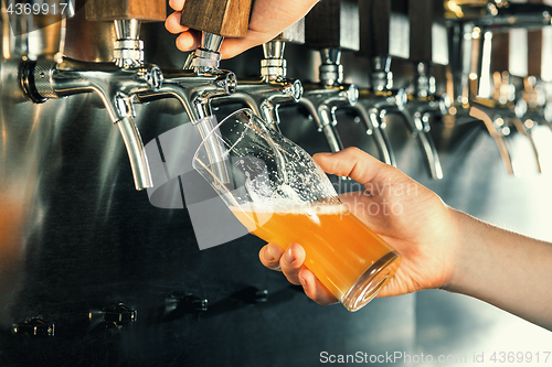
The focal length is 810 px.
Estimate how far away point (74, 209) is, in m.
0.597
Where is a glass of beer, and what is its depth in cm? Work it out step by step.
Pixel: (295, 206)
Edge pixels: (213, 129), (381, 288)
Size in the image = √((381 - 213)² + (288 - 129)²) = 231 px
Real size ≈ 15.0 cm
Distance = focal length · real size / size in the image = 810 · 15.0 / 231 = 52.6 cm
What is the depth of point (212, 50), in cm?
56.4
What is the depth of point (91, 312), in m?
0.607
